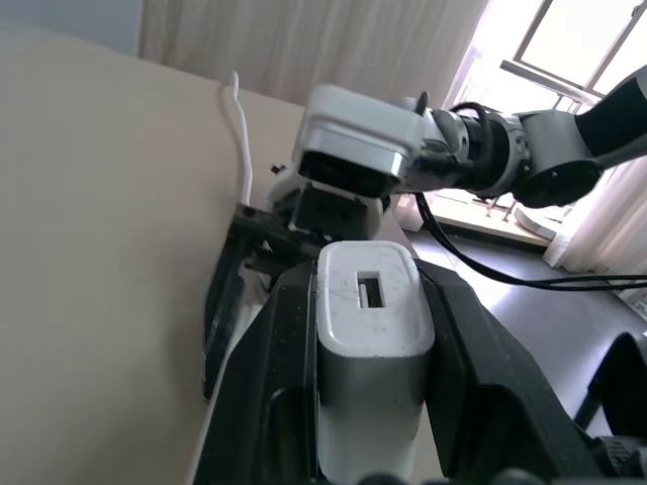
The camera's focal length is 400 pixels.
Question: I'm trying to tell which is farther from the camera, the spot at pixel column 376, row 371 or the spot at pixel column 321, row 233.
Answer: The spot at pixel column 321, row 233.

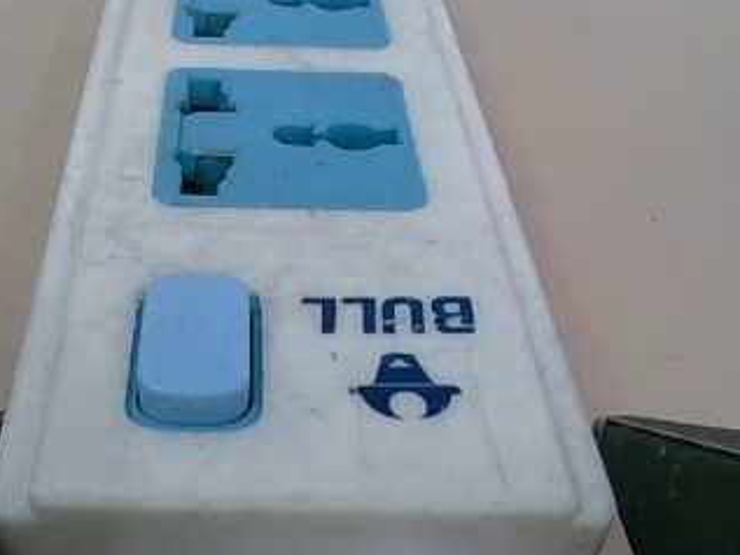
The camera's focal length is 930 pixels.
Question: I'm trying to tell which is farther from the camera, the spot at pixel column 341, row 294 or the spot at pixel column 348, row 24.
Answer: The spot at pixel column 348, row 24.

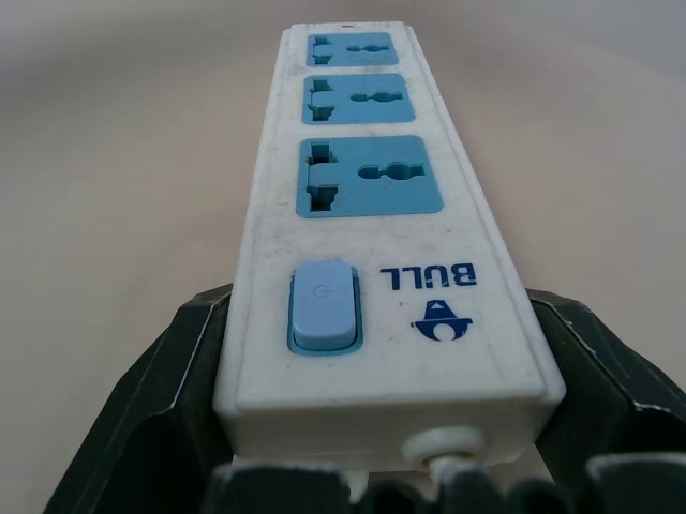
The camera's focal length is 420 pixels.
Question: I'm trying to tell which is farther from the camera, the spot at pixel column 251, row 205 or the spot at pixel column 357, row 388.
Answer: The spot at pixel column 251, row 205.

